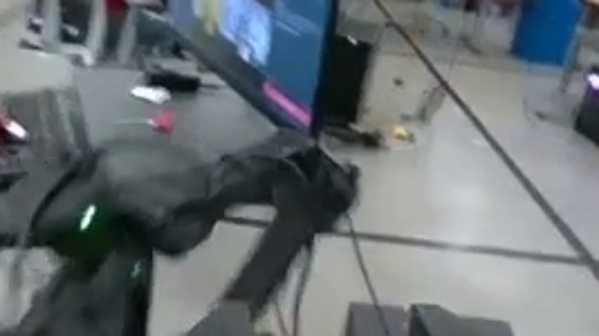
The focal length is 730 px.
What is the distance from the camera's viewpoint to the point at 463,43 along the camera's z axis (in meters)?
6.471

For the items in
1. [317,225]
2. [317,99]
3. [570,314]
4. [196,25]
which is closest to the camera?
[317,225]

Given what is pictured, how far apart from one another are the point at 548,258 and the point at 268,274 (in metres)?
2.960

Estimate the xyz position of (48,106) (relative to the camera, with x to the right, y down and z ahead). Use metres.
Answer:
(-0.528, -0.128, 1.508)

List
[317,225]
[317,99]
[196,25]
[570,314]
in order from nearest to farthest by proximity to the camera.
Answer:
[317,225] → [317,99] → [196,25] → [570,314]

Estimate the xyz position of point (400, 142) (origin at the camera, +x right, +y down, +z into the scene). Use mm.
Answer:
(614, -153, 4538)

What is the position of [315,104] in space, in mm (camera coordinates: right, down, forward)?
(21, -89, 1044)

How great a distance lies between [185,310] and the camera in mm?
2587

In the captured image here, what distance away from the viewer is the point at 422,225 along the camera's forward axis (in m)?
3.544

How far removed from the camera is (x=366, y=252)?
10.502 ft

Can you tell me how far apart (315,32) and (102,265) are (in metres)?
0.574

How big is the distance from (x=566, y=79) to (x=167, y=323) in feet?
14.658

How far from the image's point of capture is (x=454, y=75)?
6.020 m

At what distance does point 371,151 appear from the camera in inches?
170.47

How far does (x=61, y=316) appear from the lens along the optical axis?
0.515m

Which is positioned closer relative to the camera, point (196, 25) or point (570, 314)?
point (196, 25)

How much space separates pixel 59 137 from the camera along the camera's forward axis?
136.4cm

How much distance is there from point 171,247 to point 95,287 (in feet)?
0.245

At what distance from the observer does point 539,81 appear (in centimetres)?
615.5

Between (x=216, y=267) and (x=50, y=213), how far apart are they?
239.9 centimetres

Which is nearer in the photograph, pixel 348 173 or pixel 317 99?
pixel 348 173

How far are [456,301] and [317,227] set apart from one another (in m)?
2.317

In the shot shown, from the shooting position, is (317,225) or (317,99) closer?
(317,225)
